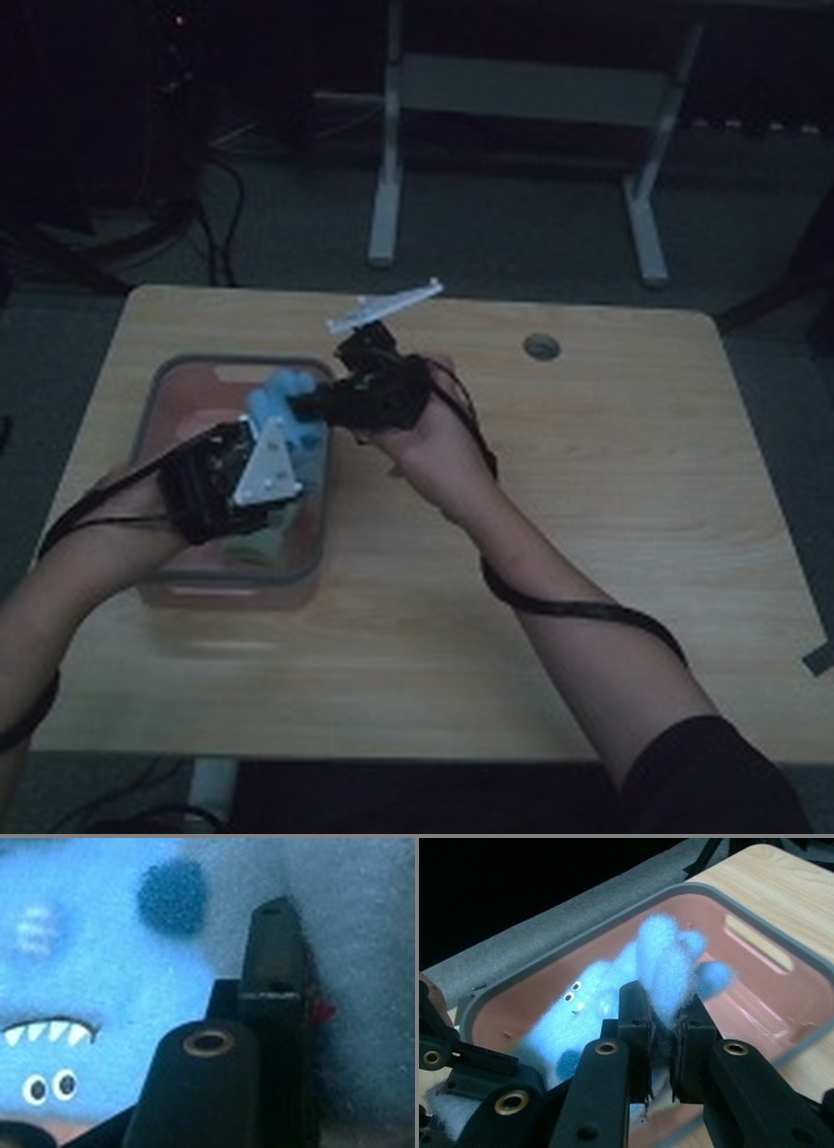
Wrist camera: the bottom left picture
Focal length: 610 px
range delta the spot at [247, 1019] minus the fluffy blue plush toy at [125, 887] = -0.028 metres.
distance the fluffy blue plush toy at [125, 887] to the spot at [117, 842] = 0.008 metres.
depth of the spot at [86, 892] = 0.109 metres.
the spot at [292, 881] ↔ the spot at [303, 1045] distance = 0.030 metres.
